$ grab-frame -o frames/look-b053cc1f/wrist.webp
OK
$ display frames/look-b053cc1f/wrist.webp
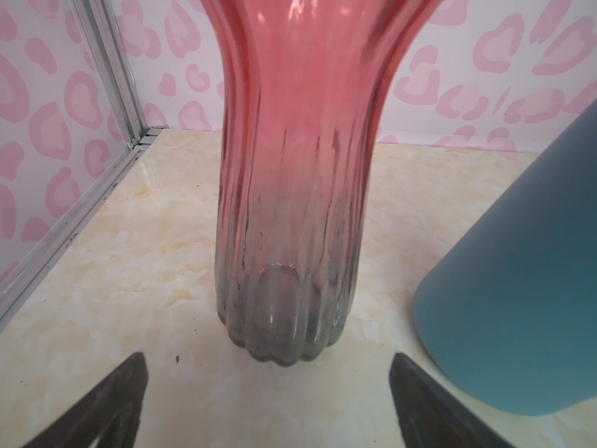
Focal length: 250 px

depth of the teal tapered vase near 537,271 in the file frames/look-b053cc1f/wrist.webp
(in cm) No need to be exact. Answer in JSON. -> {"result_cm": 13}
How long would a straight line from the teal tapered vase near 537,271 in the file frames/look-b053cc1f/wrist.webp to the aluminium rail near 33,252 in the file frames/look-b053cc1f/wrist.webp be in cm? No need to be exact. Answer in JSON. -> {"result_cm": 45}
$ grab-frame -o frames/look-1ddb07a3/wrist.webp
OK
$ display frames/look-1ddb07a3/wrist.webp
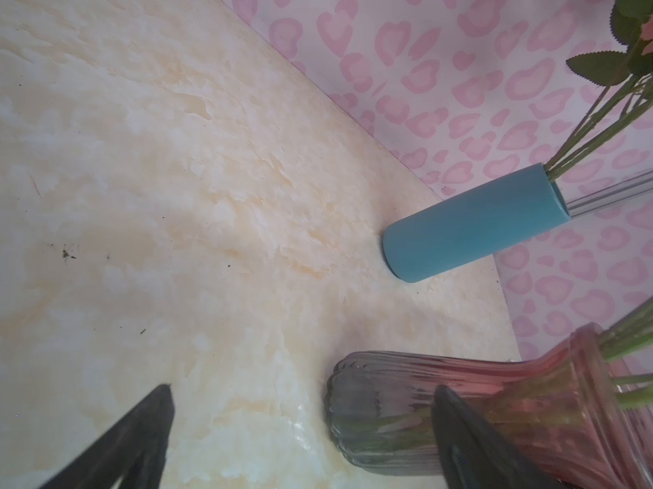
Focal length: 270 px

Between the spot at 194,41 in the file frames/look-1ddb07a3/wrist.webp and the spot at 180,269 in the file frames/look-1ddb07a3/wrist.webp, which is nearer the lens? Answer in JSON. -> {"result": "spot at 180,269 in the file frames/look-1ddb07a3/wrist.webp"}
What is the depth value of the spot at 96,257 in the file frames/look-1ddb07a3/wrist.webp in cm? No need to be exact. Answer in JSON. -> {"result_cm": 19}
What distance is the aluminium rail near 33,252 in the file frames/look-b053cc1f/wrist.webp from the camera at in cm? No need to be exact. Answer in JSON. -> {"result_cm": 26}
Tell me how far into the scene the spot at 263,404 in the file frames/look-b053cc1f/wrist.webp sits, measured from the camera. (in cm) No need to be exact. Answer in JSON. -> {"result_cm": 16}
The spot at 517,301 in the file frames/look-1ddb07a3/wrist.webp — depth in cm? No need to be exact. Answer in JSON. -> {"result_cm": 82}
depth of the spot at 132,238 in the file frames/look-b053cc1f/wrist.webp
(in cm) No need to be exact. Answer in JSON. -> {"result_cm": 24}
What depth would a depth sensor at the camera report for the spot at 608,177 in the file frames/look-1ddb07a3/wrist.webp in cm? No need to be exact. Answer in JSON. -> {"result_cm": 71}
